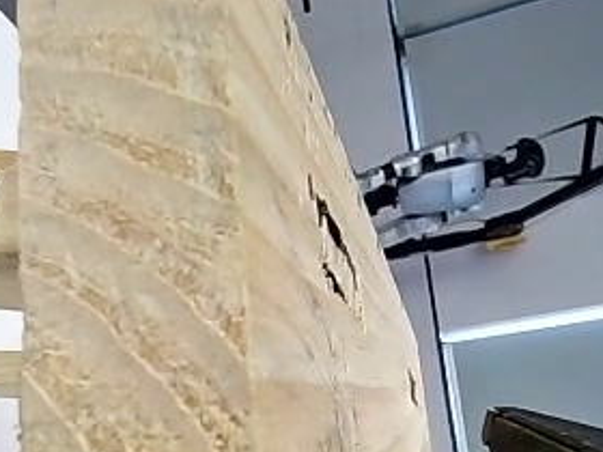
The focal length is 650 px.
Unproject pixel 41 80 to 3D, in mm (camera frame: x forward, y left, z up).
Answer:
(78, 30, 16)

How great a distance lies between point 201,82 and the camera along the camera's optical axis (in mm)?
76

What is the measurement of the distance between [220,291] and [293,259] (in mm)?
23

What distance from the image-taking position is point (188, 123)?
7.4cm

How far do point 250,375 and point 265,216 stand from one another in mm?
23

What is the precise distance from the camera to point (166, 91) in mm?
76

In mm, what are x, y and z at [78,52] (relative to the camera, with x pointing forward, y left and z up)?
(79, 26, 19)

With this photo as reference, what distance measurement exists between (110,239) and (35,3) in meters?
0.033

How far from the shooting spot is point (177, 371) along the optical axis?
0.206 ft

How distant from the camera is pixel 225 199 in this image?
70 millimetres

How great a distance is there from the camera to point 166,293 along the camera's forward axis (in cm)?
6.6

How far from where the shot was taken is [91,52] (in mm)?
79

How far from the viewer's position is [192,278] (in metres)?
0.067

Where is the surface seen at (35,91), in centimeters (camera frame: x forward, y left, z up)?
(7.8, 3.1, 1.5)

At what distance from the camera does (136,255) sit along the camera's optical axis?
6.8 centimetres

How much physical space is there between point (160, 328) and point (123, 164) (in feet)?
0.063
